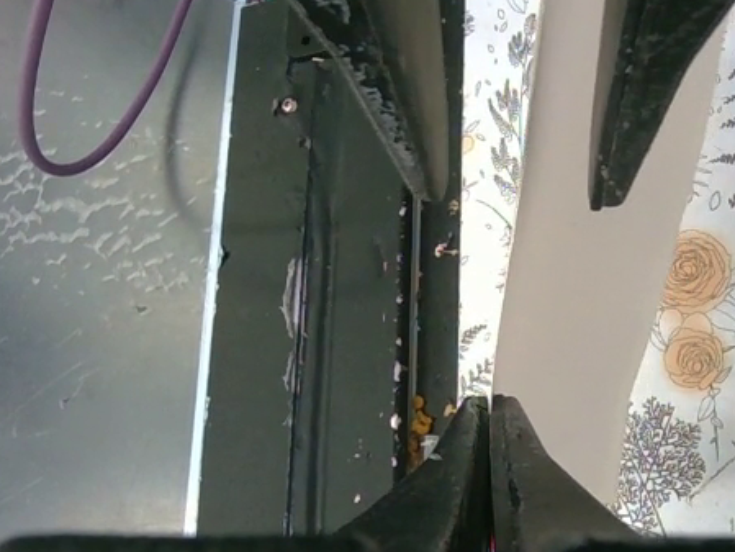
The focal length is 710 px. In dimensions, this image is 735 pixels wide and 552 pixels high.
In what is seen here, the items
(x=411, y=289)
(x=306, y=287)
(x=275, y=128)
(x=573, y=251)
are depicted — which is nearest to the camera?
(x=573, y=251)

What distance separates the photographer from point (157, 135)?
498 mm

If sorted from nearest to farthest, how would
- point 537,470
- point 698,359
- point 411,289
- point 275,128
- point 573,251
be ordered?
point 537,470 < point 573,251 < point 698,359 < point 411,289 < point 275,128

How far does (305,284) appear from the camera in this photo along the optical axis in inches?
16.08

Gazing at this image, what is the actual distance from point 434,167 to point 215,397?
0.325 m

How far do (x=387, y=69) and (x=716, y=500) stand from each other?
0.854ft

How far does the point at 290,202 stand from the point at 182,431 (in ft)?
0.474

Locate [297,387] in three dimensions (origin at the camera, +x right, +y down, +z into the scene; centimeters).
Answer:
(-3.7, 6.1, 39.2)

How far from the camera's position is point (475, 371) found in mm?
347

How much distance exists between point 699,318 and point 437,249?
143mm

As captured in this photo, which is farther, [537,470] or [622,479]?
[622,479]

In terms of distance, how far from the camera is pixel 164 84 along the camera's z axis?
50.9cm

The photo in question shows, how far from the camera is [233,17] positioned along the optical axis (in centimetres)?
49.5

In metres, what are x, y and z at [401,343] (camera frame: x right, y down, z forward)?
(0.019, 0.035, 0.372)

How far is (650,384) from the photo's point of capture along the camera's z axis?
0.302 m

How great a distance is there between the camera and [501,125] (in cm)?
37.7

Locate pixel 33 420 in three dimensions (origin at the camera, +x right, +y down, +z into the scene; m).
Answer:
(-0.207, 0.092, 0.481)

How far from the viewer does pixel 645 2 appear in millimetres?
79

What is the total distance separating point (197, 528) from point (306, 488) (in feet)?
0.232

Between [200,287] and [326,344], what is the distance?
0.096 metres

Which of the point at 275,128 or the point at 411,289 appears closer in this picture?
the point at 411,289

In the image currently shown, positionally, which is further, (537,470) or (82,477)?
(82,477)

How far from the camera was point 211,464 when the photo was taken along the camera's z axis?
0.405 metres
